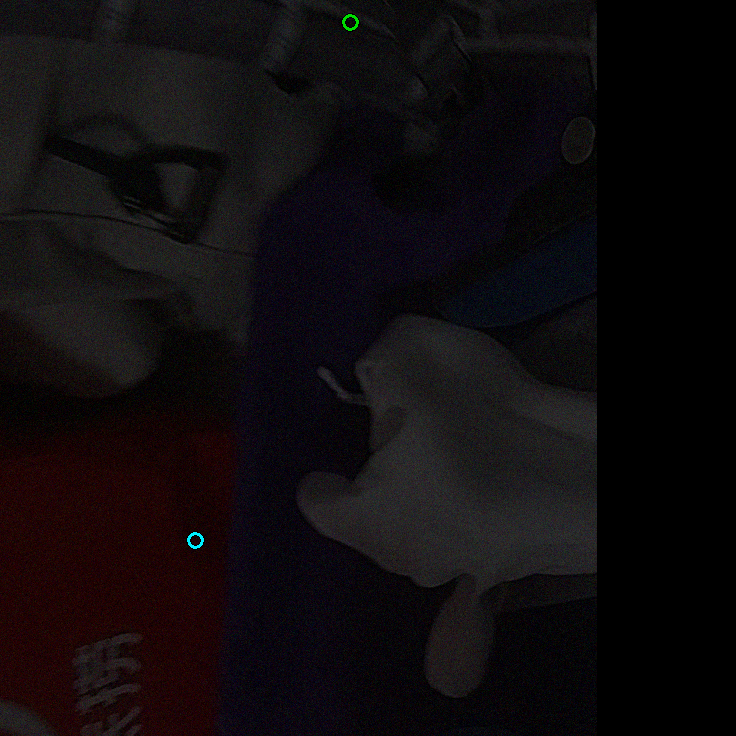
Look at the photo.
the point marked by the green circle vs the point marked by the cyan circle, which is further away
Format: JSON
{"answer": "point marked by the cyan circle"}
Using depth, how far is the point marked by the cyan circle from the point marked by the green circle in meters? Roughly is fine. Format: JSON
{"answer_m": 0.18}
